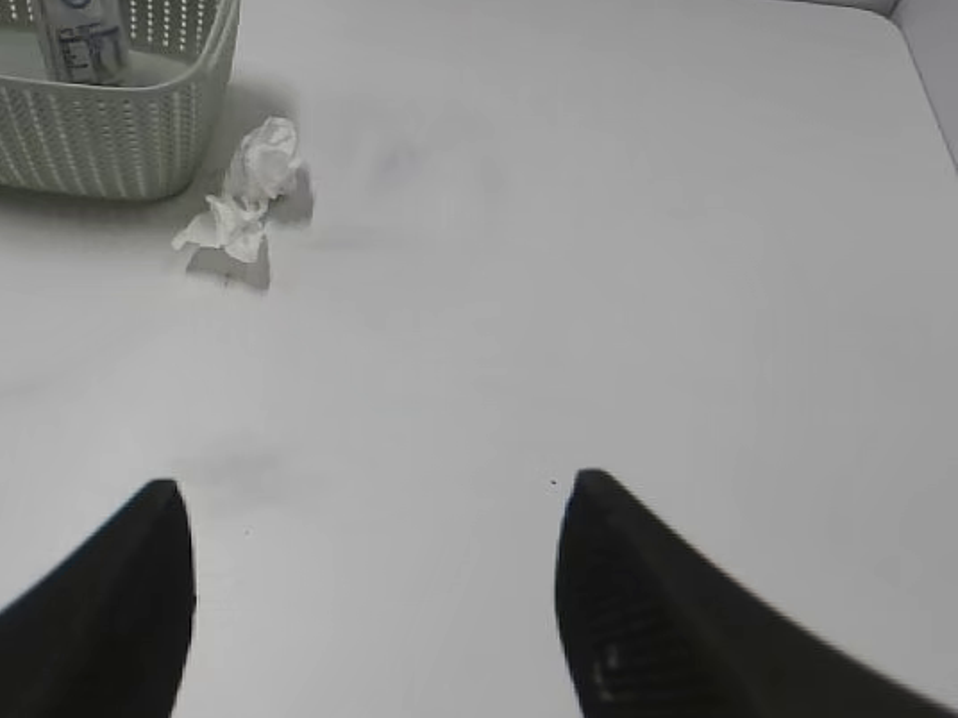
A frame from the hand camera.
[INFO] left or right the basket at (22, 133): left
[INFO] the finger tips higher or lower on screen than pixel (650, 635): higher
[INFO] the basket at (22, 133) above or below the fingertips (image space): above
